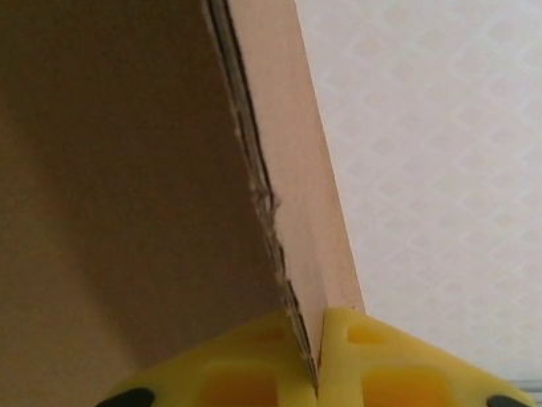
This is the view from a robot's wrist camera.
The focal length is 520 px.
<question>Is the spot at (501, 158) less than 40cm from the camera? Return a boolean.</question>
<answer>False</answer>
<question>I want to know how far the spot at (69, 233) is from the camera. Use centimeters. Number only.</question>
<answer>12.0</answer>
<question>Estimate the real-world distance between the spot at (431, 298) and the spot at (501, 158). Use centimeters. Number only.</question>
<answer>26.6</answer>
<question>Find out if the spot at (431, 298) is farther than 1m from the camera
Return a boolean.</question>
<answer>False</answer>
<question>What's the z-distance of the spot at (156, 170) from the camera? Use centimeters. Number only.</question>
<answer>10.6</answer>
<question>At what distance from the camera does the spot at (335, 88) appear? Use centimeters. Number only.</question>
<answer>59.2</answer>
